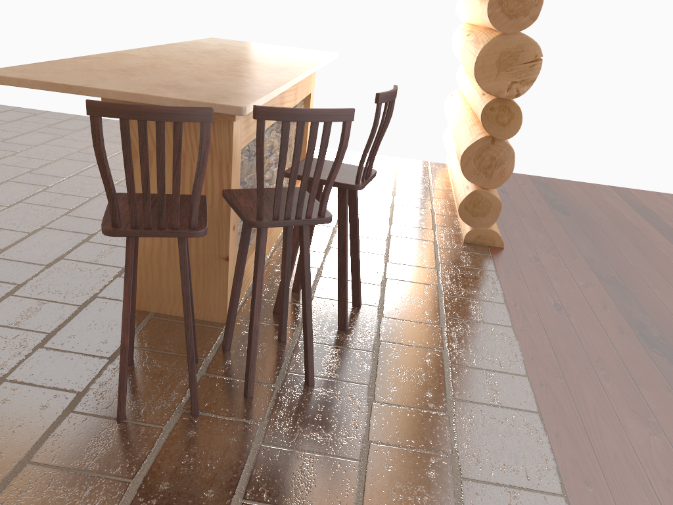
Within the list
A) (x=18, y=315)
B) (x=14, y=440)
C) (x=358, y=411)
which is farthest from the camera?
(x=18, y=315)

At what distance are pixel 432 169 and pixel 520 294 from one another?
123 inches

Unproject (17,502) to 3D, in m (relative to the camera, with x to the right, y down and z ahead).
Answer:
(-1.10, 0.86, 2.01)

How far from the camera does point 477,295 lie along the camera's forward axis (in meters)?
3.88

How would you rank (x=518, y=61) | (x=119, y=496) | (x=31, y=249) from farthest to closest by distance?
(x=518, y=61)
(x=31, y=249)
(x=119, y=496)

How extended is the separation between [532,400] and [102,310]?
2.31 m

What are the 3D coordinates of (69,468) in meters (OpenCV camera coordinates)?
(-0.99, 0.81, 2.17)

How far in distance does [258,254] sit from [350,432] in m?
0.87

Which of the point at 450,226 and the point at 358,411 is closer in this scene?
the point at 358,411

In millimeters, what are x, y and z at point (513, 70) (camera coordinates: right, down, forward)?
(1252, -1290, 4121)

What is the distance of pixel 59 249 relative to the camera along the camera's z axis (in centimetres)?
386

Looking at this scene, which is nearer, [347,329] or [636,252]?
[347,329]

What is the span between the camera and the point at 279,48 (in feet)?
16.8

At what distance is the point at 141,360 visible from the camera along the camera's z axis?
9.29 feet

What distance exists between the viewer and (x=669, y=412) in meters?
2.90

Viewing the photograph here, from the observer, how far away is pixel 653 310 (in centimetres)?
396

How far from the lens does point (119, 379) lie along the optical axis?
2383 mm

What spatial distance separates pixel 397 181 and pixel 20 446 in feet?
15.2

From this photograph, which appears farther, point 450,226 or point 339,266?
point 450,226

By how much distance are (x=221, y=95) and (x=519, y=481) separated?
2062 mm

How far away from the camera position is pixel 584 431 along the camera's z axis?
269cm

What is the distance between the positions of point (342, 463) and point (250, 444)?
383 mm

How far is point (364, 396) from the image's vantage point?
2.76 m
